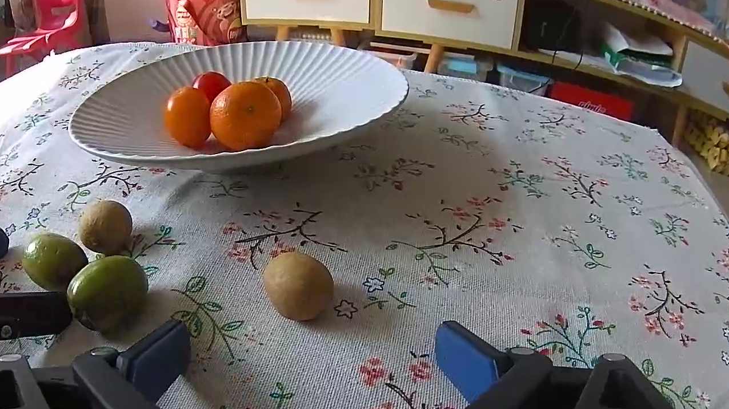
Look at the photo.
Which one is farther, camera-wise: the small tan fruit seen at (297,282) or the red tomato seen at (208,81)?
As for the small tan fruit seen at (297,282) and the red tomato seen at (208,81), the farther away is the red tomato.
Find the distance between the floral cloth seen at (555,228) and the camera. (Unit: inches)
The camera sees the floral cloth seen at (555,228) at a depth of 8.1 inches.
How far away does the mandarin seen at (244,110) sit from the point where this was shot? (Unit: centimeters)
The distance from the camera to the mandarin seen at (244,110) is 22.6 centimeters.
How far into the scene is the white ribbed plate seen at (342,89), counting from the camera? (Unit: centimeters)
The distance between the lens and the white ribbed plate seen at (342,89) is 27.4 centimeters.
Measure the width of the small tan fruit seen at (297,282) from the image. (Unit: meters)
In reality, the small tan fruit seen at (297,282) is 0.026 meters wide.
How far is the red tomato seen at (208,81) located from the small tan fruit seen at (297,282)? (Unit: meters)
Measured in 3D, the distance from the red tomato seen at (208,81) to the small tan fruit seen at (297,282) is 0.170 meters.
